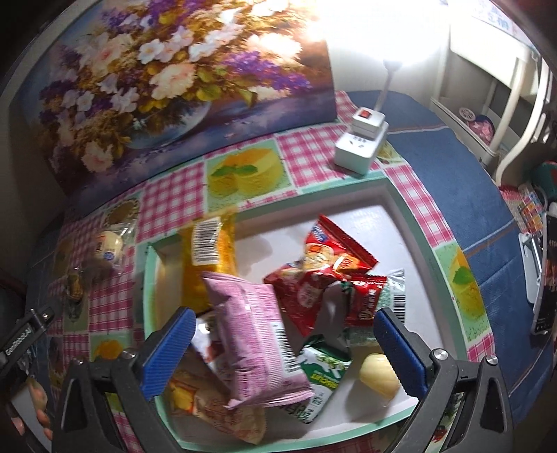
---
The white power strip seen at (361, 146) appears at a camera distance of 9.4 inches.
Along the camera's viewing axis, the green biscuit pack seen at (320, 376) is 5.6 inches out.
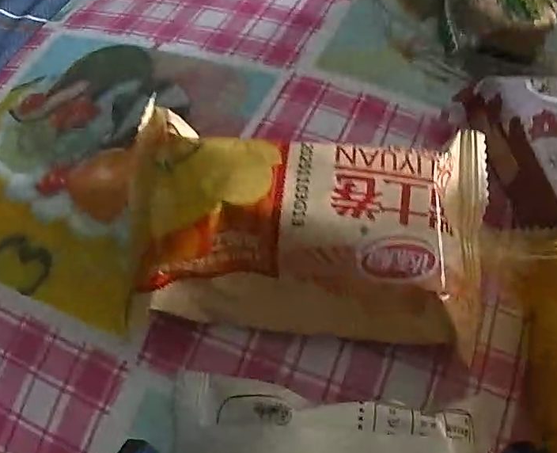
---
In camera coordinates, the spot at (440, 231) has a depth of 4.4 inches.
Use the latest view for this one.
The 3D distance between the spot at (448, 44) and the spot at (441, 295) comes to 5.5 inches.
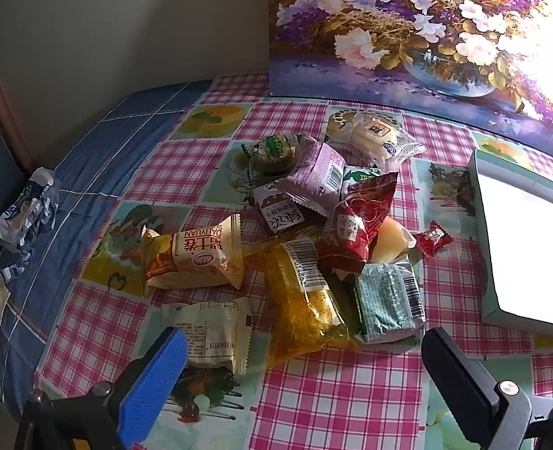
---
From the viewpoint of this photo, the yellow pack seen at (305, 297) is 7.0 inches away.
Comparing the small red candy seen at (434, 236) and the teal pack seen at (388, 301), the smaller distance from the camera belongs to the teal pack.
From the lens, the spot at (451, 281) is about 8.4 inches away.
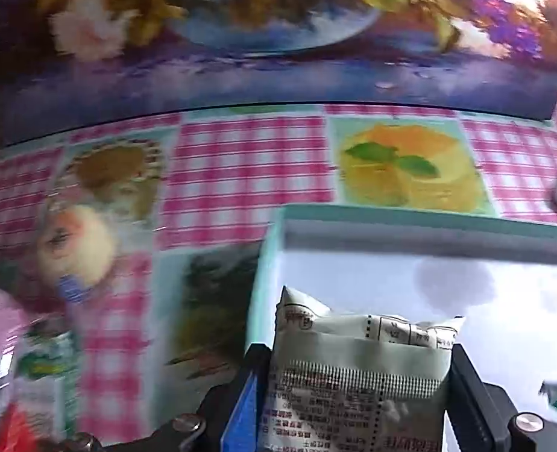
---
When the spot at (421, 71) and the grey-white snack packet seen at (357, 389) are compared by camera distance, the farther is the spot at (421, 71).
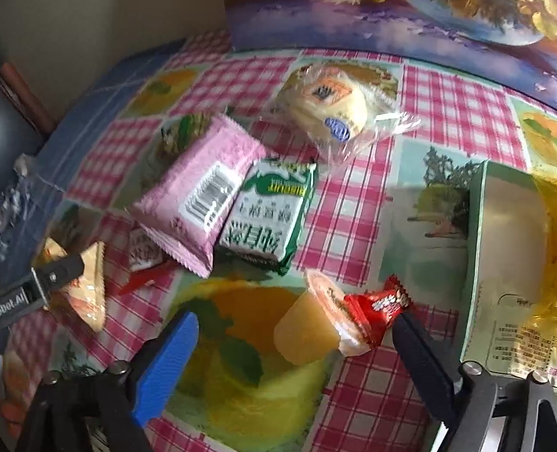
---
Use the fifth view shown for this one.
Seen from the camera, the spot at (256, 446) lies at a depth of 4.5 inches.
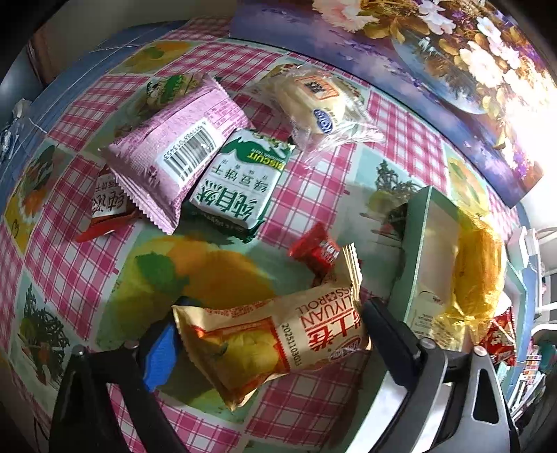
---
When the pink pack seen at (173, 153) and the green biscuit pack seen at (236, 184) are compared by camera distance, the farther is the green biscuit pack.
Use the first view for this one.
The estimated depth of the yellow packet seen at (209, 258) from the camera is 6.9 inches.
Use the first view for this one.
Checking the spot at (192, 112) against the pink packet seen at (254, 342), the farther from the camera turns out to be the spot at (192, 112).
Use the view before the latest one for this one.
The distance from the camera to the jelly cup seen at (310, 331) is 4.3 inches.
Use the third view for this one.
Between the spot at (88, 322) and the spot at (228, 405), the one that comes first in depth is the spot at (228, 405).
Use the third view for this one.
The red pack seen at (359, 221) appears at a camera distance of 7.5 inches.
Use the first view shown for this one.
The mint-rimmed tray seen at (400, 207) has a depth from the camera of 8.1 inches.
